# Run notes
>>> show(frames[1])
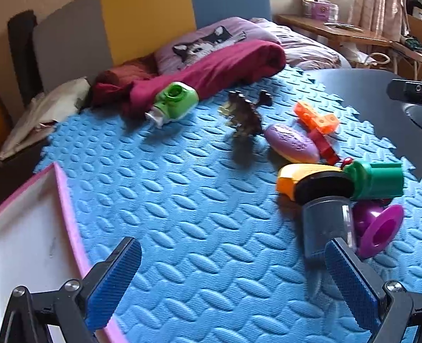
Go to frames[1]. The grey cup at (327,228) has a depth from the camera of 14 centimetres.
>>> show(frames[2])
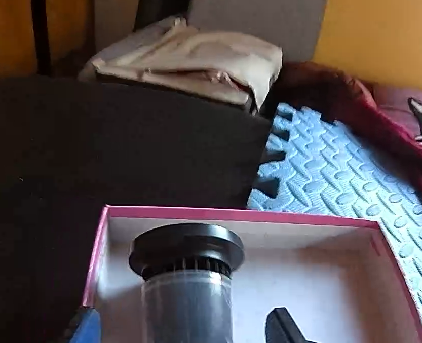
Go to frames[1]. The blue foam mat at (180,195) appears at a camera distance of 23 centimetres.
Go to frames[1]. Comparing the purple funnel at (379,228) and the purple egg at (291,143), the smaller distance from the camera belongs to the purple funnel.
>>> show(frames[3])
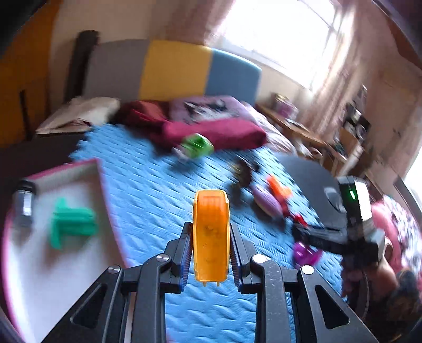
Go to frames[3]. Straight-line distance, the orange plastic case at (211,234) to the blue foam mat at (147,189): 19 centimetres.
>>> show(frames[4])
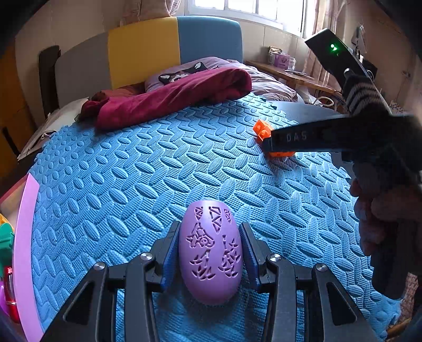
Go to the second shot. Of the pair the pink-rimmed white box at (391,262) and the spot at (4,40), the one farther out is the spot at (4,40).
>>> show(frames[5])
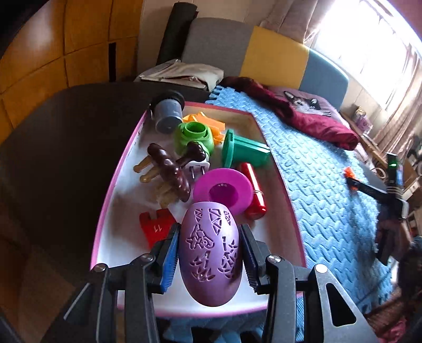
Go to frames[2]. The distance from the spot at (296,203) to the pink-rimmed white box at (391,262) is 9 centimetres.
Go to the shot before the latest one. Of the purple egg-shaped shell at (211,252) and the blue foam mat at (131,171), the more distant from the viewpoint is the blue foam mat.
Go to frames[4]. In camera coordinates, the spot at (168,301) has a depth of 9 centimetres.
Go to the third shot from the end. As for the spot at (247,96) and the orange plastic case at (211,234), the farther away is the spot at (247,96).
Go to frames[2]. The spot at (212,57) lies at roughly 52 centimetres from the camera.
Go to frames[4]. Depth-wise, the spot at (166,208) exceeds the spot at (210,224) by 4 centimetres.
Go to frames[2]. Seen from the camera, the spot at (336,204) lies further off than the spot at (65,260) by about 6 centimetres.
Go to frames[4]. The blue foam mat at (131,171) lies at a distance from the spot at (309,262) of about 20 centimetres.
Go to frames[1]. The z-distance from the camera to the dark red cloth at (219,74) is 34 centimetres.
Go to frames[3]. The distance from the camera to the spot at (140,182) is 26 centimetres.
